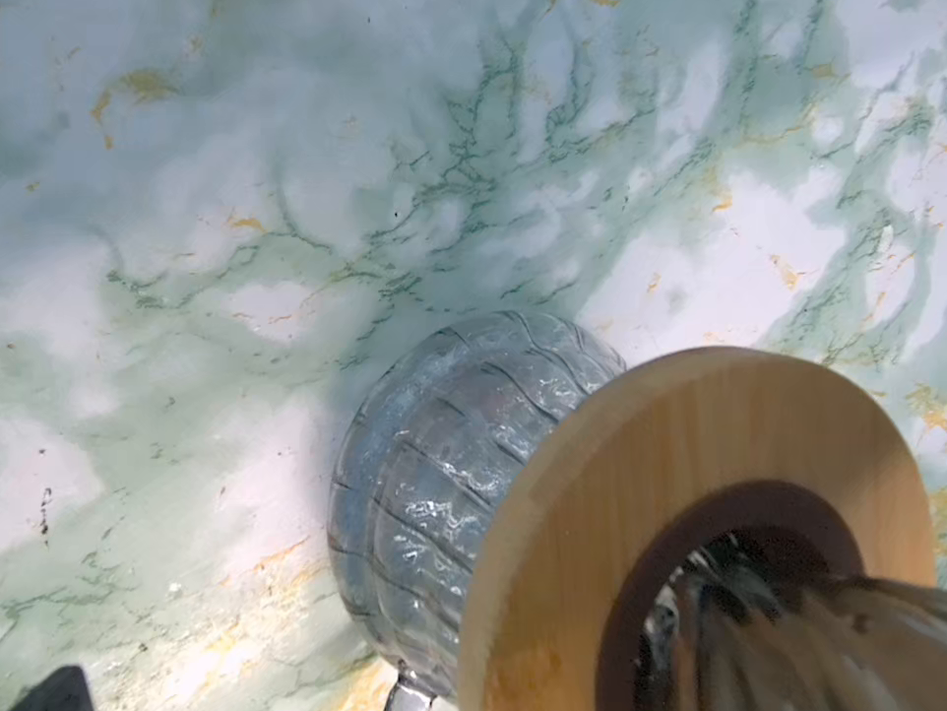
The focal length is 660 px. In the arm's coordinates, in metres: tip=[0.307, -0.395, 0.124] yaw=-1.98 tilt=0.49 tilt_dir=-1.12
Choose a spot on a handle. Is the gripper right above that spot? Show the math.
Handle: at (406, 710)
Where the gripper would land: (281, 465)
Gap right in the image: about 0.036 m
Gap up in the image: about -0.076 m
Image right, in the arm's axes = (cos(yaw), sin(yaw)) = (cos(-1.98), sin(-1.98)) = (-0.398, -0.917)
Image up, in the arm's axes = (-sin(yaw), cos(yaw)) = (0.917, -0.398)
Move = gap right * image right + gap up * image up = 0.036 * (-0.398, -0.917) + (-0.076) * (0.917, -0.398) = (-0.084, -0.003) m
Goal = tip + move = (0.307, -0.395) + (-0.084, -0.003) = (0.223, -0.398) m
Distance to move = sqrt((-0.084)^2 + (-0.003)^2) = 0.084 m
Lined up (within 0.02 m)? 0.084 >= 0.02, so no
